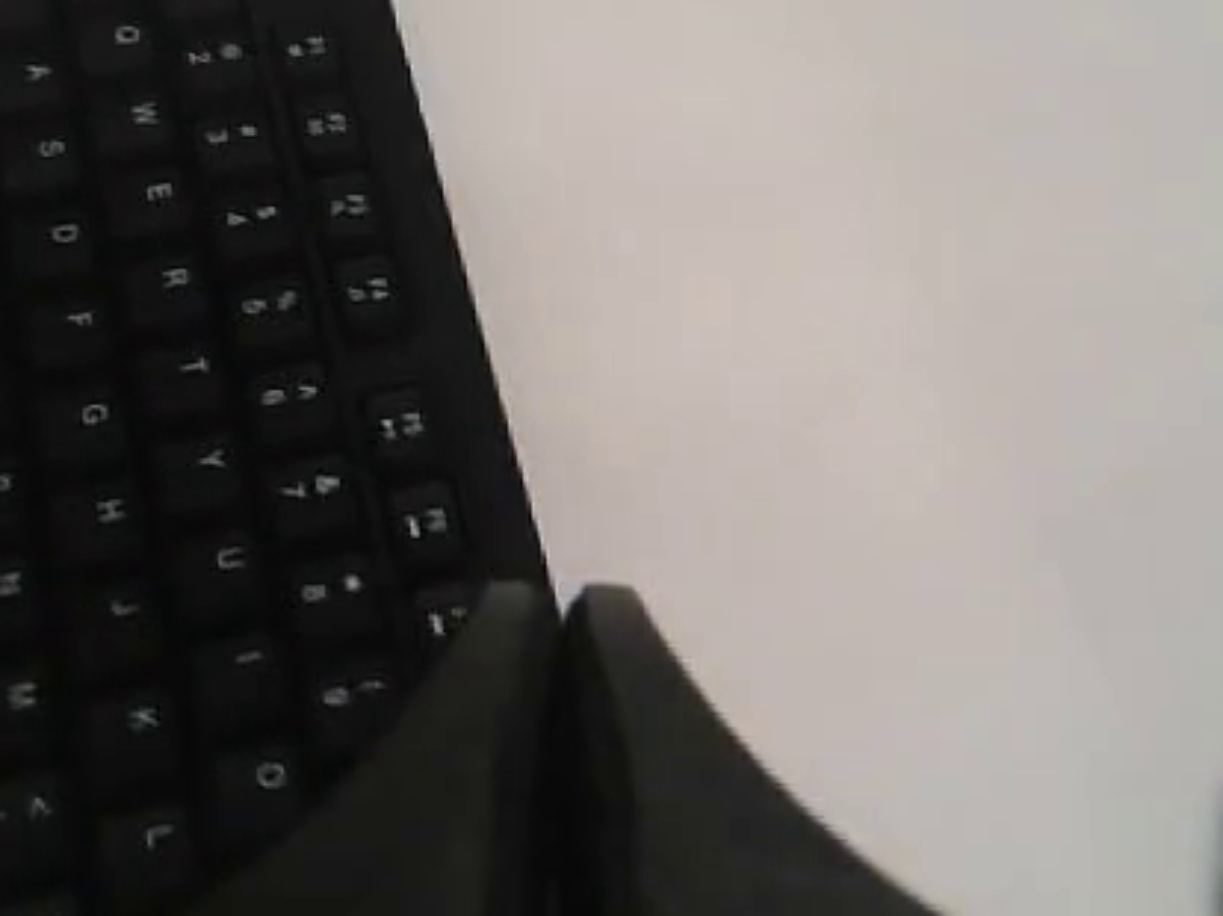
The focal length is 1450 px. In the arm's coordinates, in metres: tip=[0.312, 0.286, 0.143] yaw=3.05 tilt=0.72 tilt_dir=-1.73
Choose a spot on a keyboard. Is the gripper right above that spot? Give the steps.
Keyboard: at (110, 480)
Spot straight below the gripper: (473, 843)
Gap right in the picture ~ -0.068 m
Gap up in the picture ~ 0.061 m
Picture right, in the arm's axes = (cos(yaw), sin(yaw)) = (cos(3.05), sin(3.05)) = (-0.996, 0.091)
Picture up, in the arm's axes = (-sin(yaw), cos(yaw)) = (-0.091, -0.996)
Move = gap right * picture right + gap up * picture up = -0.068 * (-0.996, 0.091) + 0.061 * (-0.091, -0.996) = (0.062, -0.067) m
Target = tip + move = (0.312, 0.286) + (0.062, -0.067) = (0.374, 0.219) m
Distance to move = sqrt(0.062**2 + (-0.067)**2) = 0.091 m
Lined up (within 0.02 m)? 0.091 >= 0.02, so no
